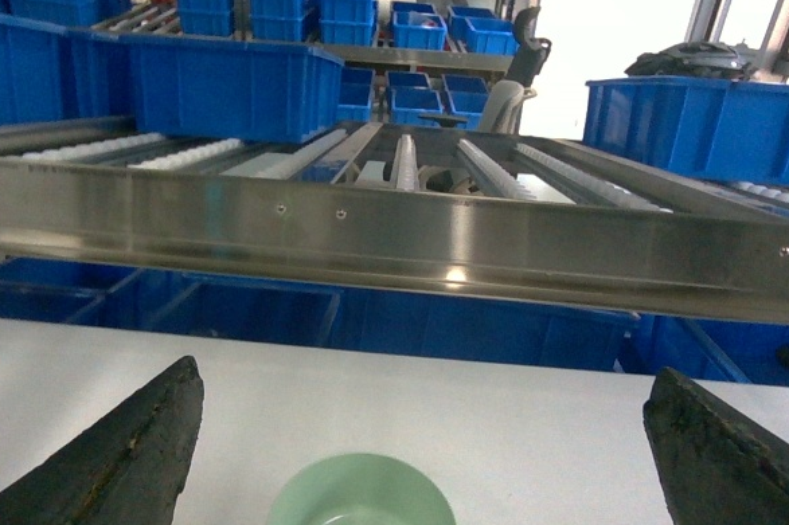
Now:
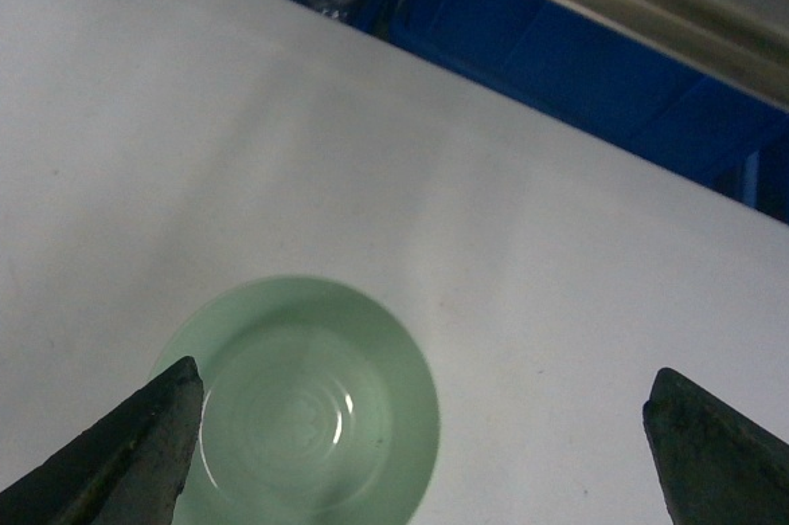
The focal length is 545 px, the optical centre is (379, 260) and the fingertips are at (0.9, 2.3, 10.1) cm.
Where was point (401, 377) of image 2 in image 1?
[423, 516]
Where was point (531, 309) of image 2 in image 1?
[486, 464]
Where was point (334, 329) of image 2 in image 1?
[366, 503]
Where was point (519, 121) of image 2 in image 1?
[434, 366]
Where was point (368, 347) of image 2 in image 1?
[393, 507]
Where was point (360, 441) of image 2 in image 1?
out of view
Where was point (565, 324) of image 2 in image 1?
[511, 468]
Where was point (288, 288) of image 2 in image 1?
[329, 470]
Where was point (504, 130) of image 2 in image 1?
[427, 373]
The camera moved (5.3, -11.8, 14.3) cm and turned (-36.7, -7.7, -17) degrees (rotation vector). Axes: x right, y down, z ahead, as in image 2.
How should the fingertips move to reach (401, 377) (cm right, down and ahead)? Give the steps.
Same point in image 1: (423, 516)
Lens distortion: small
With the camera's turn undone = (423, 516) rotated by (36.7, 7.7, 17) degrees = (471, 166)
Disparity in y = 166 - 377 = -211 px
Pixels from centre = 166 - 260 = -94 px
Depth = (focal length * move down - pixels from centre * move ahead) / disparity = (545 * (-11.8) - (-94) * 14.3) / (-211) = (-6431 - (-1344.2)) / (-211) = -5086.8 / (-211) = 24.1 cm
Right of the camera = (x - centre x) * depth / focal length = (401 - 379) * 24.1 / 545 = 1.0 cm
Down from the camera = (y - centre y) * depth / focal length = (377 - 260) * 24.1 / 545 = 5.2 cm
Offset = (right, down, depth) - fingertips = (1.0, 5.2, 24.1) - (0.9, 2.3, 10.1) = (0.1, 2.9, 14.0) cm
Between the fingers? no
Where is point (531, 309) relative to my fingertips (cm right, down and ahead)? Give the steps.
Same point in image 1: (486, 464)
Lens distortion: small
With the camera's turn undone = (486, 464) rotated by (36.7, 7.7, 17) degrees = (548, 141)
Disparity in y = 141 - 309 = -168 px
Pixels from centre = 141 - 260 = -119 px
Depth = (focal length * move down - pixels from centre * move ahead) / disparity = (545 * (-11.8) - (-119) * 14.3) / (-168) = (-6431 - (-1701.7)) / (-168) = -4729.3 / (-168) = 28.2 cm
Right of the camera = (x - centre x) * depth / focal length = (531 - 379) * 28.2 / 545 = 7.9 cm
Down from the camera = (y - centre y) * depth / focal length = (309 - 260) * 28.2 / 545 = 2.5 cm
Offset = (right, down, depth) - fingertips = (7.9, 2.5, 28.2) - (0.9, 2.3, 10.1) = (7.0, 0.2, 18.1) cm
Between the fingers? no
